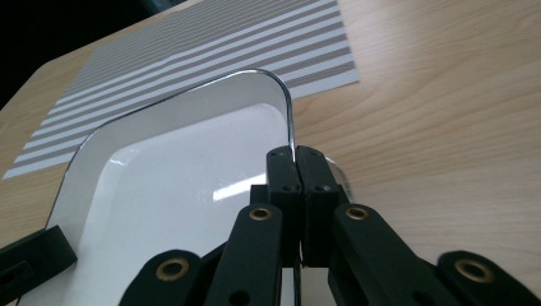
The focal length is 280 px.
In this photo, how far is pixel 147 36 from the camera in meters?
0.462

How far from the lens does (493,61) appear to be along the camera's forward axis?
0.183 meters

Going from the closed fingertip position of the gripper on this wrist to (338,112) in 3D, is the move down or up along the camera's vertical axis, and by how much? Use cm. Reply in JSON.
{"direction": "up", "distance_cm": 3.9}

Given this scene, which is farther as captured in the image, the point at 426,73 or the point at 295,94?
the point at 295,94

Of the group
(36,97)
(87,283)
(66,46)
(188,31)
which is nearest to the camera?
(87,283)

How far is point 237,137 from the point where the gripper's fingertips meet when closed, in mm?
60

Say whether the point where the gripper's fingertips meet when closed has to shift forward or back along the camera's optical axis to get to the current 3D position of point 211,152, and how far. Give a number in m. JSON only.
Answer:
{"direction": "forward", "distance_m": 0.053}

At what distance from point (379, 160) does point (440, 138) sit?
3.8 centimetres

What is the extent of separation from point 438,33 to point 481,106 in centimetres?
8.1

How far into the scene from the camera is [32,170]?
349 millimetres

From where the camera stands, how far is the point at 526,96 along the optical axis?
0.530ft

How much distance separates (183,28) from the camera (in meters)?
0.417

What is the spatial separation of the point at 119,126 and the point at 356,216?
0.171m

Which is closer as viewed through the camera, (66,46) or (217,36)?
(217,36)

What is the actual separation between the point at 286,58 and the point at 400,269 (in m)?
0.247

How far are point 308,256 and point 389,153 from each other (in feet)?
0.386

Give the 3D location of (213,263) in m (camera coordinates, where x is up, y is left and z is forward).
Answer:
(-0.025, 0.013, 0.064)

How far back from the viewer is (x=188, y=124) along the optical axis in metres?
0.183

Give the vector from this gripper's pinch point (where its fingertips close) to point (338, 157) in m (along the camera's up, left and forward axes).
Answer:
(0.006, -0.037, 0.073)

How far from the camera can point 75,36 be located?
1176 mm

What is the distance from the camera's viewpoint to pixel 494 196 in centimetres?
13.8

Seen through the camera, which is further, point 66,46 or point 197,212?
point 66,46

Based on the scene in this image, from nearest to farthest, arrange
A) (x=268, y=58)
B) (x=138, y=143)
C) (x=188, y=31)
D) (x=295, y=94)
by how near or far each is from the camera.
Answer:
(x=138, y=143), (x=295, y=94), (x=268, y=58), (x=188, y=31)

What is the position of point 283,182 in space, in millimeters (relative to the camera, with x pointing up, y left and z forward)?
(-9, -4, 83)

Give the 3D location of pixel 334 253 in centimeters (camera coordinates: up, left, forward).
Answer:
(-2.7, -1.8, 7.5)

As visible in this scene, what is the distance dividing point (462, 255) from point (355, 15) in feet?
0.881

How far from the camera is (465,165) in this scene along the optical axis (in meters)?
0.152
